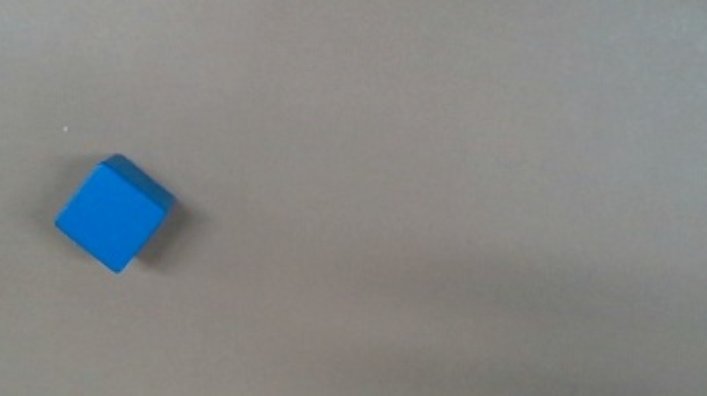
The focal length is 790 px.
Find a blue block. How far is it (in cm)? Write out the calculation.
Position in the image: (121, 205)
Edges: (86, 248), (145, 174)
Size in the image = √((145 − 86)² + (248 − 174)²) = 95 px
Real size ≈ 5.7 cm
Distance = focal length × real size ÷ size in the image = 790 × 5.7 ÷ 95 = 47.4 cm
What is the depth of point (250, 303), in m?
0.526
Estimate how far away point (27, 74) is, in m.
0.505
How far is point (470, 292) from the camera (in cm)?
52.6
